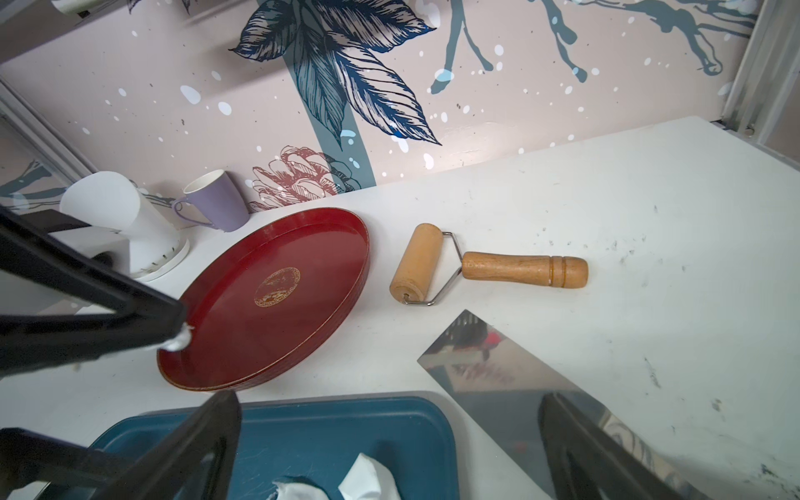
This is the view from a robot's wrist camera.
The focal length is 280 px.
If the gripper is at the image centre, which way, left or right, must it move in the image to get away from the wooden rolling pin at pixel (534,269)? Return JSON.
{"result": "left"}
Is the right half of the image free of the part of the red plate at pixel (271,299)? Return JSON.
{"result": "yes"}
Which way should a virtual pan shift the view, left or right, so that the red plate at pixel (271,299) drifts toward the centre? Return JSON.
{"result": "left"}
